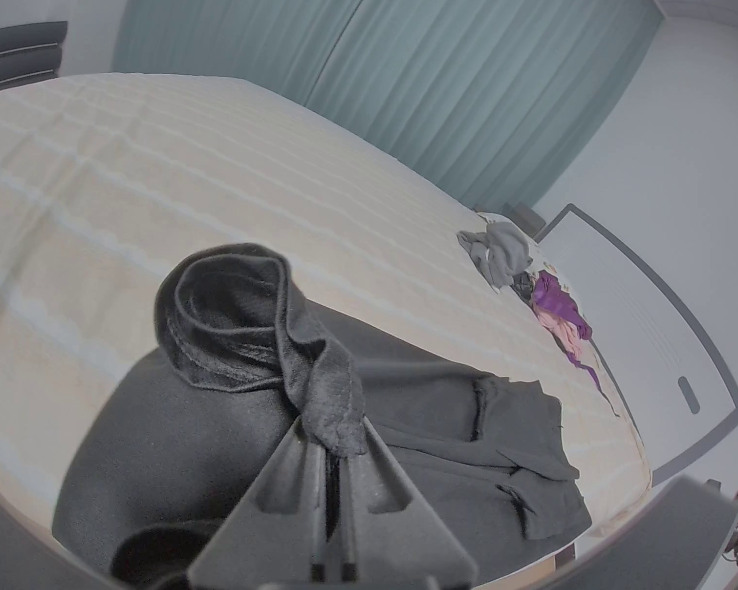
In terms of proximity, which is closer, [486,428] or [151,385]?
[151,385]

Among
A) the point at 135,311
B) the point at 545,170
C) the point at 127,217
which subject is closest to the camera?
the point at 135,311

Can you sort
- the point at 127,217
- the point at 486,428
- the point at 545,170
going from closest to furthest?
the point at 127,217, the point at 486,428, the point at 545,170

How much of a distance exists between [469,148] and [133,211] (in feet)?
5.839

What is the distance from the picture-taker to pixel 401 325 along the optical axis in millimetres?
266

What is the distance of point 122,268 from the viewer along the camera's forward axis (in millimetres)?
124

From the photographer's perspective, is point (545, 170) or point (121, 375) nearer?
point (121, 375)

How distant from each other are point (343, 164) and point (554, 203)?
5.462ft

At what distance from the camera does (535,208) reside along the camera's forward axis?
163.8 cm

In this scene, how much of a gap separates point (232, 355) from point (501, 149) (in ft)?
6.250

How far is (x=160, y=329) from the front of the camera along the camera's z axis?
0.376 ft

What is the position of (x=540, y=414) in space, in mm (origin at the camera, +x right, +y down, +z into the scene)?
(218, 148, 273)

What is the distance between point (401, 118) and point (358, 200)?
128.7cm

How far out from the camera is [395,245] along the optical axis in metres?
0.394

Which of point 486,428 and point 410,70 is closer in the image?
point 486,428

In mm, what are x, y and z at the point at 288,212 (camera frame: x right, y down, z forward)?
(-95, -99, 284)

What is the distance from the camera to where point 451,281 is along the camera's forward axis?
1.421 ft

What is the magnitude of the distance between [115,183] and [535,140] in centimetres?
205.6

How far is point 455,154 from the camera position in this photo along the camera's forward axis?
1.478 m

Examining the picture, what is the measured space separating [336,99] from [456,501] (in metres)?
1.727

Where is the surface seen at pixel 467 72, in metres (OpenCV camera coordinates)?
(0.625, -1.281, 1.144)

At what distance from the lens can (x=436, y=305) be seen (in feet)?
1.111

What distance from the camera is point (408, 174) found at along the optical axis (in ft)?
3.380
